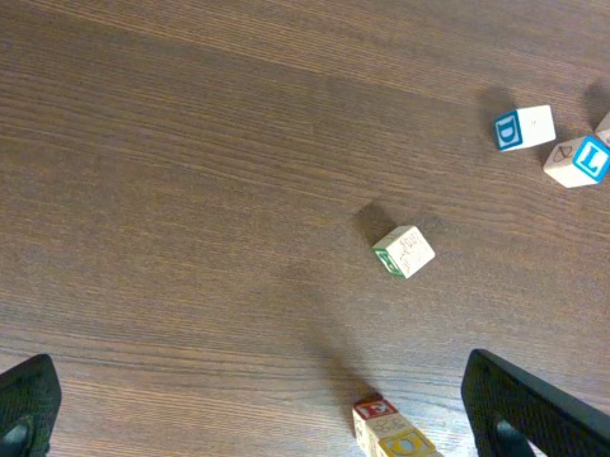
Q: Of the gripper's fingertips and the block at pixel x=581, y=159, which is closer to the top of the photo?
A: The block at pixel x=581, y=159 is closer to the top edge than the gripper's fingertips.
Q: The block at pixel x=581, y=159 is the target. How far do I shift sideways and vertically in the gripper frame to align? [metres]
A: It's 0.266 m right and 0.026 m down in the gripper's frame.
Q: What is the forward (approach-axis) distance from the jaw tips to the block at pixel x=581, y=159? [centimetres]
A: 26.5 cm forward.
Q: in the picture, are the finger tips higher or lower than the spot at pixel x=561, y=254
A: In the picture, the finger tips appear lower than the spot at pixel x=561, y=254.
